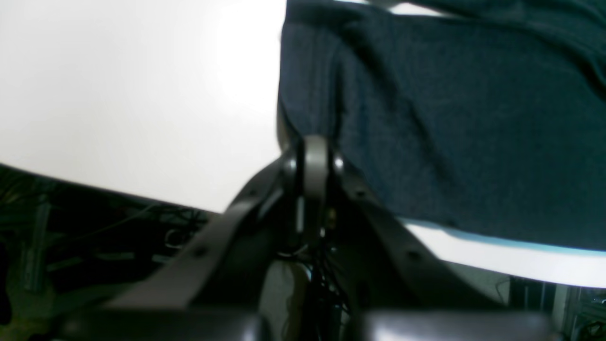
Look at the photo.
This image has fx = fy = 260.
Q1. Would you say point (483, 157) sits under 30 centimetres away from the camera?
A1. yes

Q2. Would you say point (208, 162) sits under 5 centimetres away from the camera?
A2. no

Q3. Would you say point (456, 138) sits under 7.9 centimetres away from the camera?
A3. no

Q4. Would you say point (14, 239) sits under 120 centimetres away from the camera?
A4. yes

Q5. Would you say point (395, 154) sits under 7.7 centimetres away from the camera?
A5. no

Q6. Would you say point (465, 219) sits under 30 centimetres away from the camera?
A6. yes

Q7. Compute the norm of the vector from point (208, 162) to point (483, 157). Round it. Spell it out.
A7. fifteen centimetres

